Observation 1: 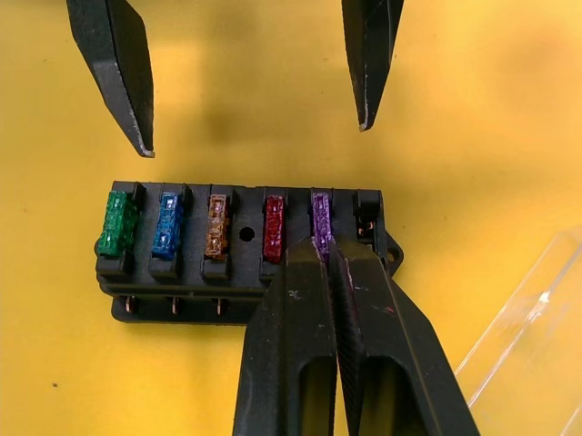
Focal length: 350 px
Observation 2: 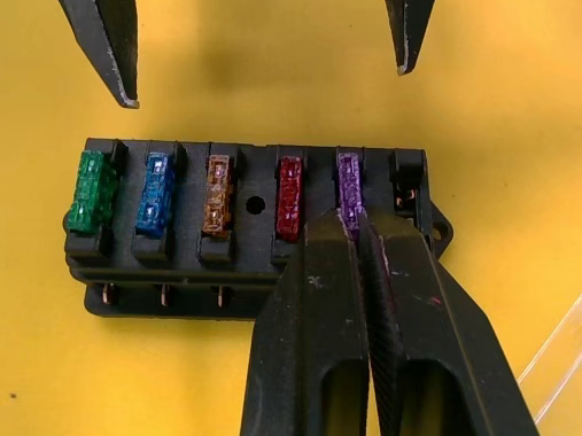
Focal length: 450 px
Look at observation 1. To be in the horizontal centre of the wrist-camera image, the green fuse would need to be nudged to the right.
